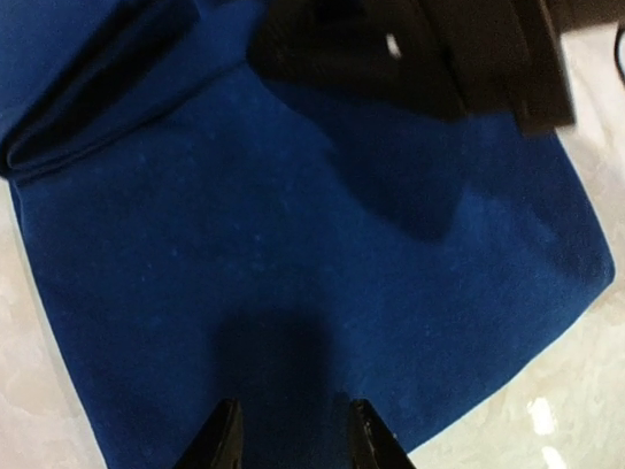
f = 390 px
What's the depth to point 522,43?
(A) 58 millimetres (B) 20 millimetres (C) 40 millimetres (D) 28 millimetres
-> A
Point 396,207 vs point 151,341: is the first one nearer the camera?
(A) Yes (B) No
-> B
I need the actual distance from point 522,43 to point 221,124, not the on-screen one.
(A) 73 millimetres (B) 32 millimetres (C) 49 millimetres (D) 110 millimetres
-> D
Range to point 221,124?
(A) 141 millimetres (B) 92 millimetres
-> A
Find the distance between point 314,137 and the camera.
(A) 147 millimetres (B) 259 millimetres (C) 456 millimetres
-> A
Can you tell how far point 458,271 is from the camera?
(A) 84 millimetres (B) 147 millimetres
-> B
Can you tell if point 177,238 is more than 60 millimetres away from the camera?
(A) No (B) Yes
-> B
